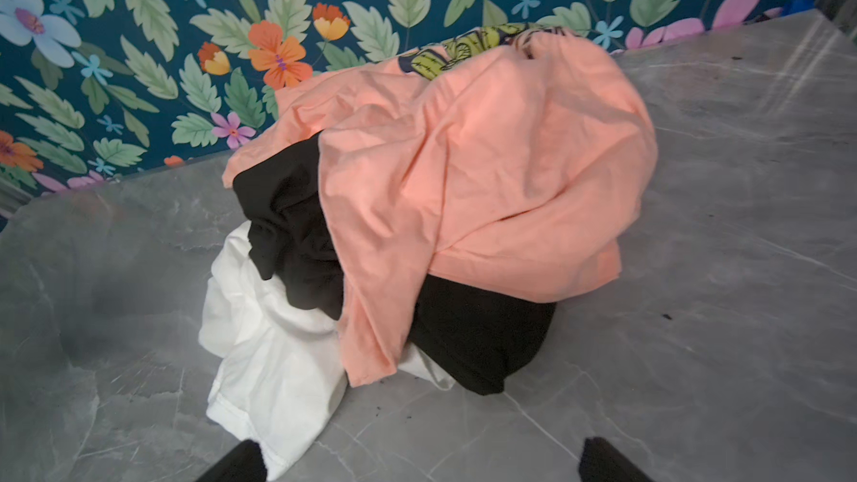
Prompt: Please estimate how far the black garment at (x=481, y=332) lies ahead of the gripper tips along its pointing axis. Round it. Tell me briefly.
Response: About 10cm along the axis.

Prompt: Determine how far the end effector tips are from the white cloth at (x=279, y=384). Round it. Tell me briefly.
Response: Roughly 18cm.

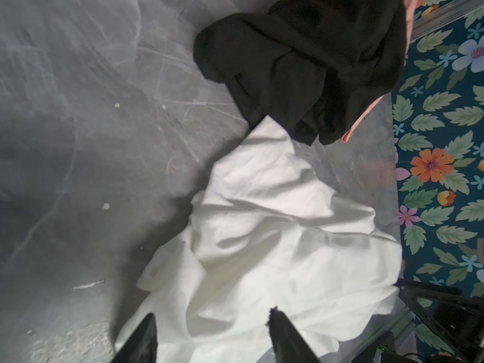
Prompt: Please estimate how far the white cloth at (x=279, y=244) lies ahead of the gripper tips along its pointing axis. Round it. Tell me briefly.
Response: About 8cm along the axis.

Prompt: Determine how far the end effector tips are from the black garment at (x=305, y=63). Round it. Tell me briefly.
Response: Roughly 25cm.

